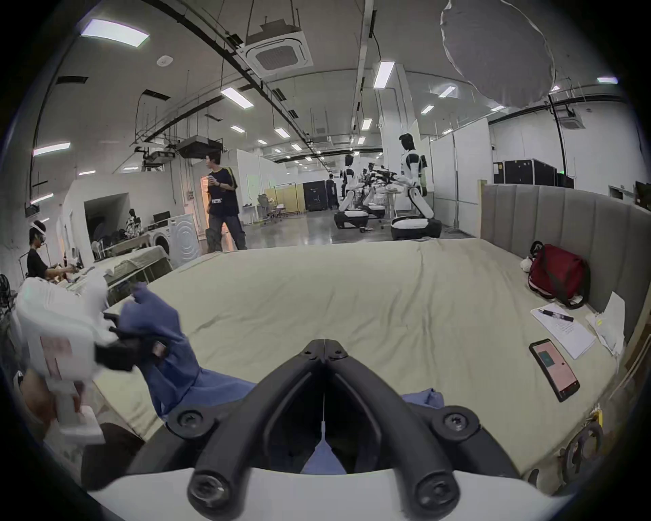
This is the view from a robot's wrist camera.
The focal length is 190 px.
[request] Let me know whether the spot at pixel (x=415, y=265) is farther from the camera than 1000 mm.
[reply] No.
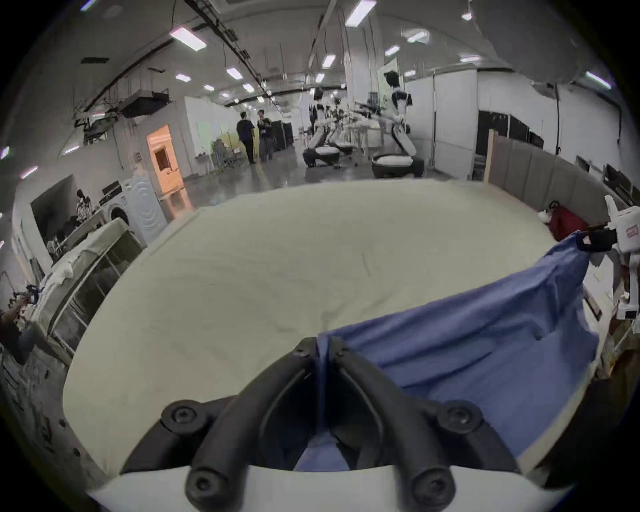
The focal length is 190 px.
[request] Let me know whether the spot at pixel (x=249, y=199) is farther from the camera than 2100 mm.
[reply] No.
